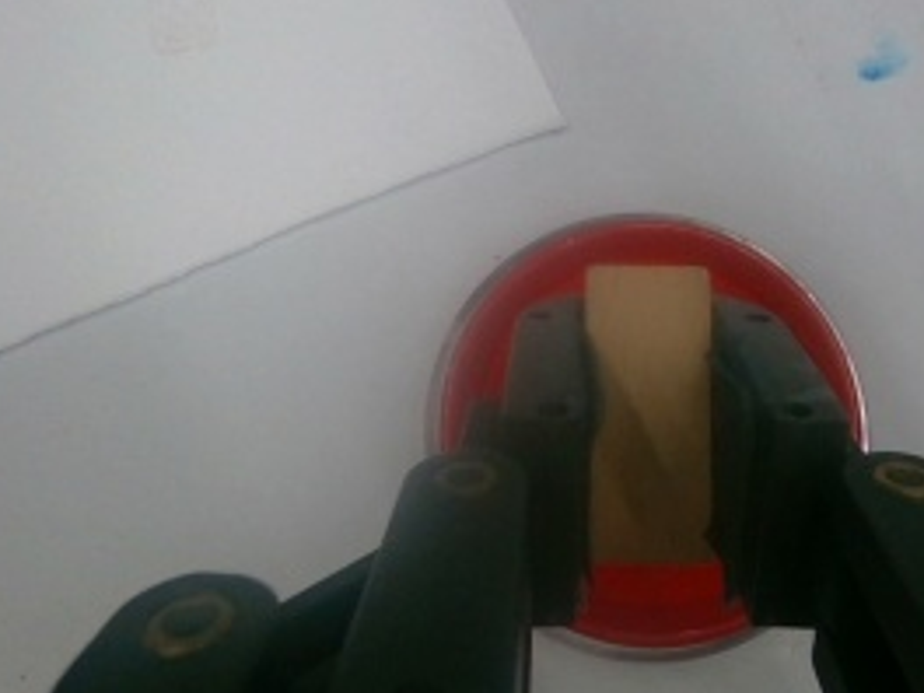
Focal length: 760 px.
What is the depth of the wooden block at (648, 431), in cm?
9.6
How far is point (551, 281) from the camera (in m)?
0.140
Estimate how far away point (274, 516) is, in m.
0.140
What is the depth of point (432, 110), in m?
0.158
